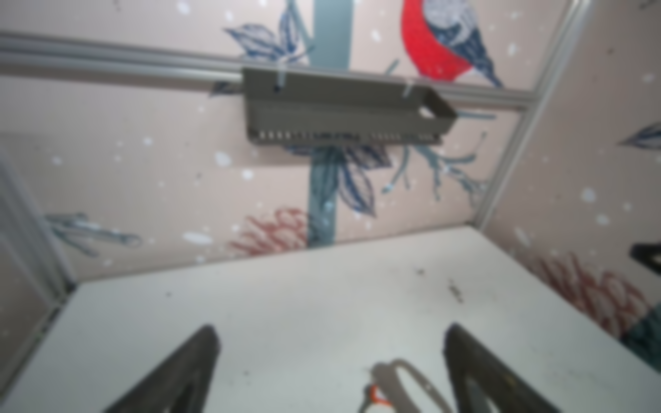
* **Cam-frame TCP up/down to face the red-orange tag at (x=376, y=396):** Down
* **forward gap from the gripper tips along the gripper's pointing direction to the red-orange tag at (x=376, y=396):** 146 mm
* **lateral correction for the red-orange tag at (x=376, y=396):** Right
